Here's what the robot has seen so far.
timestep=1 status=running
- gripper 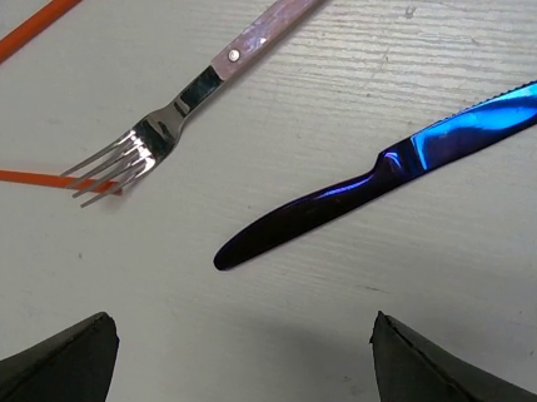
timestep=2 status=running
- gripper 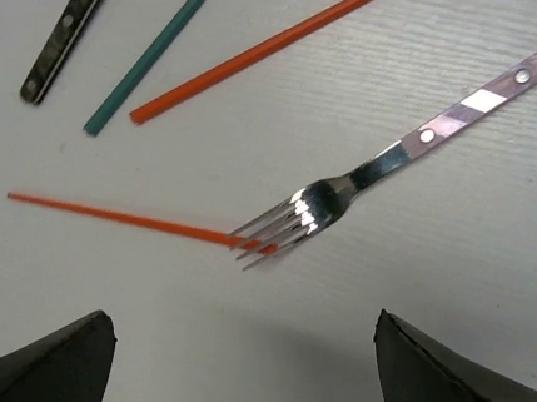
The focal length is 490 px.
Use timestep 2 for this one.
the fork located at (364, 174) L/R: right
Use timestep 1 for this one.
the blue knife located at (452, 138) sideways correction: 90 mm to the right
